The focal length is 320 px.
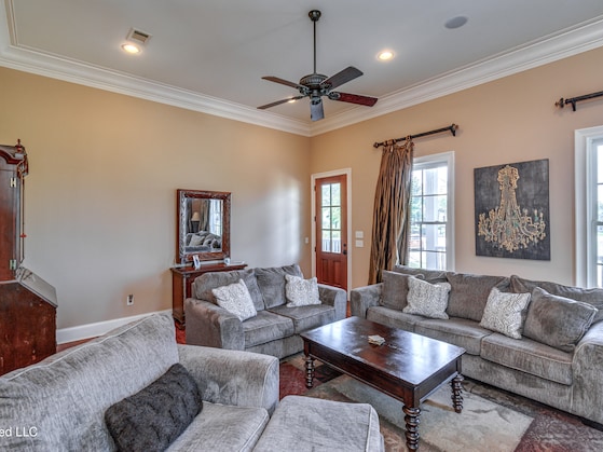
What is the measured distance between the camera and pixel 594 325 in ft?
8.52

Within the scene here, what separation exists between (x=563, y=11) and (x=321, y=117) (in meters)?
2.29

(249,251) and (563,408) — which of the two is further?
(249,251)

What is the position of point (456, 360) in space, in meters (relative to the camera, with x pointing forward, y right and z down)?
(2.39, 1.13, 0.99)

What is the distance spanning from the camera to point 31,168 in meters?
3.49

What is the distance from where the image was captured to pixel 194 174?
4.76 m

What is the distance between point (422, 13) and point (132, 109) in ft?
11.7

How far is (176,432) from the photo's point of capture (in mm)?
1409

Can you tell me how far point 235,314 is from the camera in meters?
3.06

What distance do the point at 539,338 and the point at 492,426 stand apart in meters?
0.86

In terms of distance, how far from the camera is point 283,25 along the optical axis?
120 inches

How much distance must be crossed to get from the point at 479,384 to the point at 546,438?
0.69 metres

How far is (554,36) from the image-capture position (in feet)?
10.8

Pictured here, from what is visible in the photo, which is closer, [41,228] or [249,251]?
[41,228]

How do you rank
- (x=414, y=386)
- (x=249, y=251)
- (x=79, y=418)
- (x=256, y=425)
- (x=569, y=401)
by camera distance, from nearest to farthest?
(x=79, y=418) → (x=256, y=425) → (x=414, y=386) → (x=569, y=401) → (x=249, y=251)

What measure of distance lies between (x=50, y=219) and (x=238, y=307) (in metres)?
2.48

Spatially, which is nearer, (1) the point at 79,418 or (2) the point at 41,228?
(1) the point at 79,418

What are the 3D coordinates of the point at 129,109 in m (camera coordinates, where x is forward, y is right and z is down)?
(4.16, -2.27, -1.54)

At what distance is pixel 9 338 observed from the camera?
2.55 m

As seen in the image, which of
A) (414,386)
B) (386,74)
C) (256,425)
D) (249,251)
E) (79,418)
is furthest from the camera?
(249,251)

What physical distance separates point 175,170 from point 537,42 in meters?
4.56

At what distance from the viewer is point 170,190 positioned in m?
4.53

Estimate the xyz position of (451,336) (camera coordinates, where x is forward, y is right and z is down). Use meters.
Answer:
(2.95, 1.35, 1.00)
